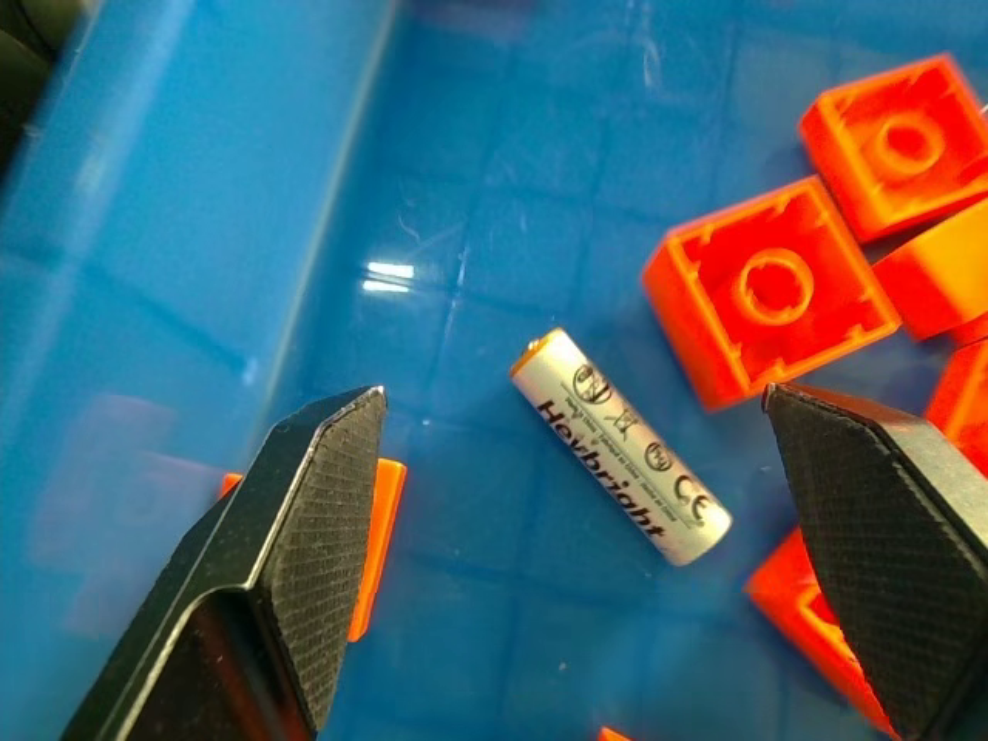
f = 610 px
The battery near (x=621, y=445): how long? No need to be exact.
about 5 centimetres

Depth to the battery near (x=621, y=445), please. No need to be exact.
about 12 centimetres

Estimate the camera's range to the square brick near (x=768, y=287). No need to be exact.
about 13 centimetres

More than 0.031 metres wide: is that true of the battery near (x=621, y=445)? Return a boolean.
false

